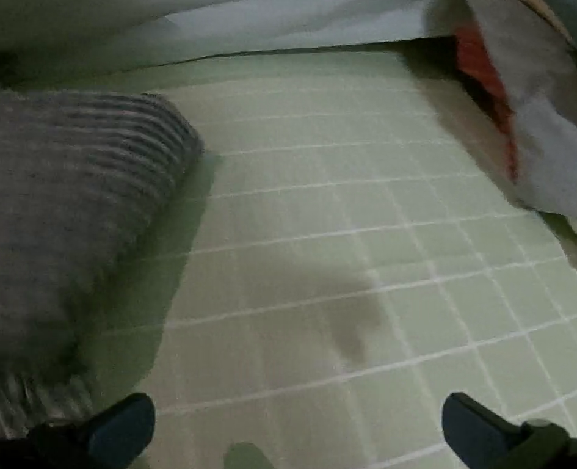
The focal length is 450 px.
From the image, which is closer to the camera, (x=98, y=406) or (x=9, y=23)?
(x=98, y=406)

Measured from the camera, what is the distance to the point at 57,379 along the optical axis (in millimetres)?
184

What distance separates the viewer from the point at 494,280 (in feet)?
0.845

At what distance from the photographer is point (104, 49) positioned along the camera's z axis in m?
0.379

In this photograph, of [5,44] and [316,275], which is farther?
[5,44]

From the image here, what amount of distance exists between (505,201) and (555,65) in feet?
0.365

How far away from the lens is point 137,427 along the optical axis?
10.8cm

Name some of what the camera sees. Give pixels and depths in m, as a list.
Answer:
- mat (353,258): 0.261 m

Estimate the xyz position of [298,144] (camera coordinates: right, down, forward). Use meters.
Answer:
(0.007, -0.068, 0.339)

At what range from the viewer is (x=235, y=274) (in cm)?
24.6

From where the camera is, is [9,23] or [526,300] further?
[9,23]

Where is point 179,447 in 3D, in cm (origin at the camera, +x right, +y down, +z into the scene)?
(-4.8, 9.0, 17.6)

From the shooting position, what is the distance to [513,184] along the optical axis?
33.1 cm

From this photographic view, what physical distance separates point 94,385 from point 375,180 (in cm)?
22.4

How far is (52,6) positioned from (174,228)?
0.234 meters

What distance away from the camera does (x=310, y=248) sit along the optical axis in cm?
26.4

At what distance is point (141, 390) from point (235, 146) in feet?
0.640

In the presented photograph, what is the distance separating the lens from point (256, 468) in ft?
0.567
